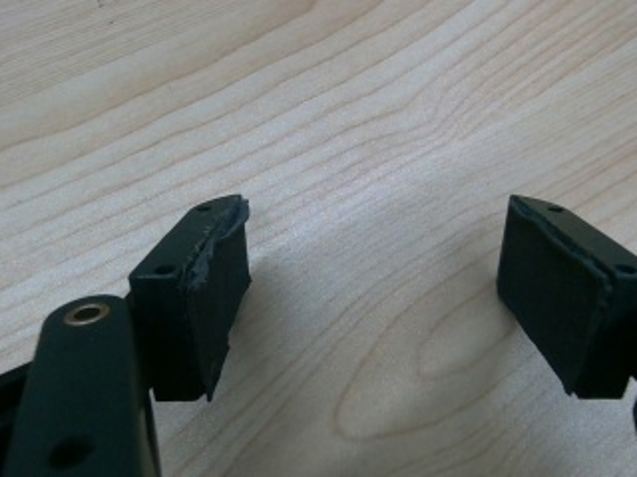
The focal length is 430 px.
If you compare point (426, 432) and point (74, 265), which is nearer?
point (426, 432)

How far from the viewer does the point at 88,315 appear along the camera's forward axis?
2.79 inches

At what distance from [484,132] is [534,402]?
7.4 cm

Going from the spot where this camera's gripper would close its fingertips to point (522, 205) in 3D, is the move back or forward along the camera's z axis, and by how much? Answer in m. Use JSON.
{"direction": "back", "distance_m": 0.021}

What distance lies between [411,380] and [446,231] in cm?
3.9

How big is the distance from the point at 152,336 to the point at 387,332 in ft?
0.169

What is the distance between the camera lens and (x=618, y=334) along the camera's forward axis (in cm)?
6.5

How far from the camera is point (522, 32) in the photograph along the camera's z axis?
141 mm

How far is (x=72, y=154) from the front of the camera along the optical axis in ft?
0.413

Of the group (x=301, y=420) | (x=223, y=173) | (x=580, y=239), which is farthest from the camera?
(x=223, y=173)

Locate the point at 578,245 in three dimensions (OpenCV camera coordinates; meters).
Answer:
(0.044, 0.001, 0.070)

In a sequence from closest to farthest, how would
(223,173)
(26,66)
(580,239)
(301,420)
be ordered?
(580,239), (301,420), (223,173), (26,66)

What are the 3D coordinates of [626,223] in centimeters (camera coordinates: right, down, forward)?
(8.1, -0.4, 10.9)

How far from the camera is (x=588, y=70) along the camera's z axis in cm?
13.2

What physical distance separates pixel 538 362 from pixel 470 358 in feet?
0.051

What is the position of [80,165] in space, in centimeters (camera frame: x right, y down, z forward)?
(-6.6, -2.0, 12.4)

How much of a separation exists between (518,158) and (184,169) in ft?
0.308

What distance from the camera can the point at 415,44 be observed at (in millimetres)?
140

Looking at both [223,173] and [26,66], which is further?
[26,66]

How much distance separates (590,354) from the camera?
6.7 centimetres

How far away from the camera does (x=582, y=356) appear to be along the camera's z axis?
6.8 centimetres

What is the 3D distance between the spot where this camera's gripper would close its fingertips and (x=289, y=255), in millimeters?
21

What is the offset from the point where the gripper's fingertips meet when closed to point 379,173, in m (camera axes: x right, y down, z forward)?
(0.005, -0.013, 0.011)

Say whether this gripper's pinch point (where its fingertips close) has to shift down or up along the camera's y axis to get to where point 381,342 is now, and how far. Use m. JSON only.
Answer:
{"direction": "down", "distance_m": 0.029}

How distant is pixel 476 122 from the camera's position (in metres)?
0.125

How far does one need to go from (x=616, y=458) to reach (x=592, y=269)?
0.049 m

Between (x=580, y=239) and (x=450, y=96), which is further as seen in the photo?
(x=450, y=96)
